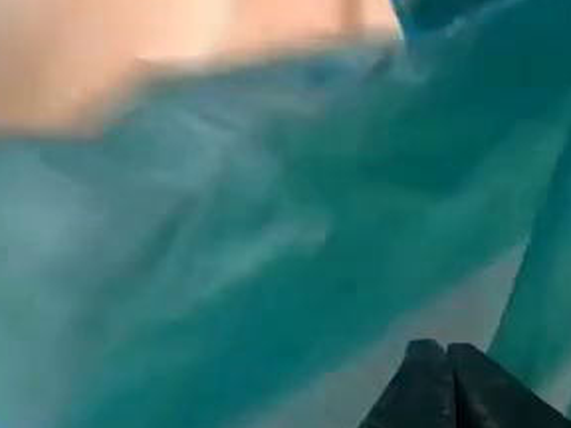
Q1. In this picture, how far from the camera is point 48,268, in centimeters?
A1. The camera is 29.8 centimeters from point 48,268.

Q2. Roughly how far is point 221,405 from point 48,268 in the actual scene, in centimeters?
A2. It's about 9.6 centimeters.

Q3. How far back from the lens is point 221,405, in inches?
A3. It's about 10.8 inches away.

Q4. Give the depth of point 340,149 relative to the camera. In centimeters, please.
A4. The camera is 32.0 centimeters from point 340,149.

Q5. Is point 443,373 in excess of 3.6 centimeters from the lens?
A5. yes

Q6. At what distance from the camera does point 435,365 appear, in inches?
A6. 3.5 inches.

